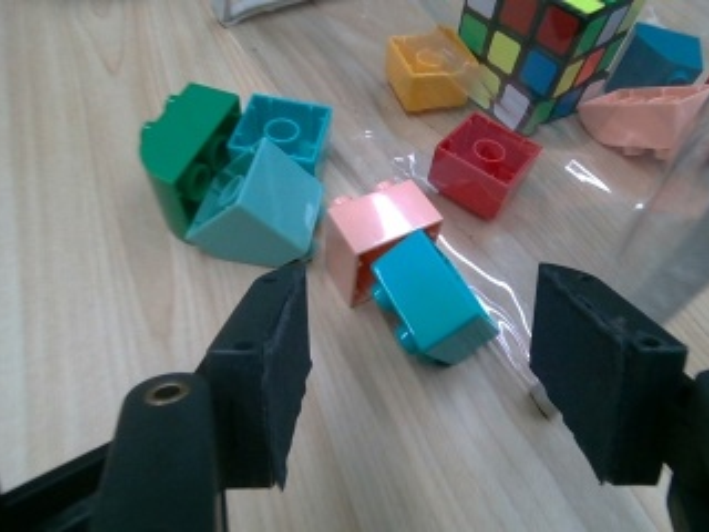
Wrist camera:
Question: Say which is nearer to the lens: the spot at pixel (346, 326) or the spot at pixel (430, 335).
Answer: spot at pixel (430, 335)

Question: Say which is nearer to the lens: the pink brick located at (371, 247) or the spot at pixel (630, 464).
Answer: spot at pixel (630, 464)

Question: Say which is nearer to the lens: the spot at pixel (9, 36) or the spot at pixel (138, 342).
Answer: spot at pixel (138, 342)

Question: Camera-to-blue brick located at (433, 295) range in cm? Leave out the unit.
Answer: 13.3

